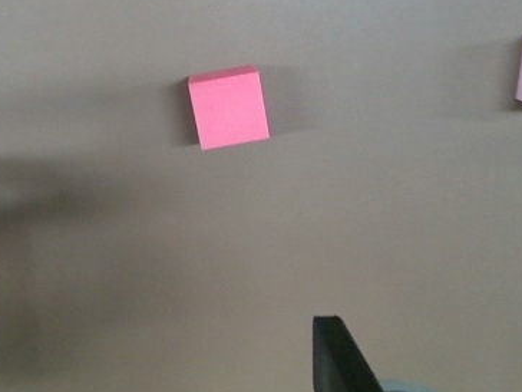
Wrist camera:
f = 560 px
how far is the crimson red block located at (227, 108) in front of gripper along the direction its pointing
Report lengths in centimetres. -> 31.1
